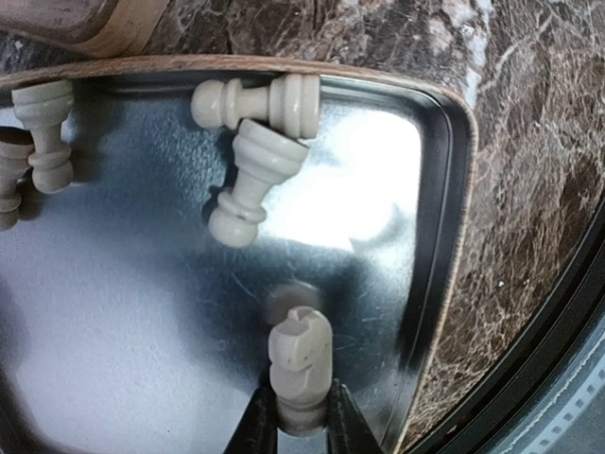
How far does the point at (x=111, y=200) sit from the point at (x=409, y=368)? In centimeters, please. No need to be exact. That's roughly 10cm.
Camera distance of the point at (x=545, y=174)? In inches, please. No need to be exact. Approximately 3in.
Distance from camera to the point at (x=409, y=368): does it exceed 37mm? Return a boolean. True
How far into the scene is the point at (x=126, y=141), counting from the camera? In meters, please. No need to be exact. The point at (x=126, y=141) sits about 0.07m away.
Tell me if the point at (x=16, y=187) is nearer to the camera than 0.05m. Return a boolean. False
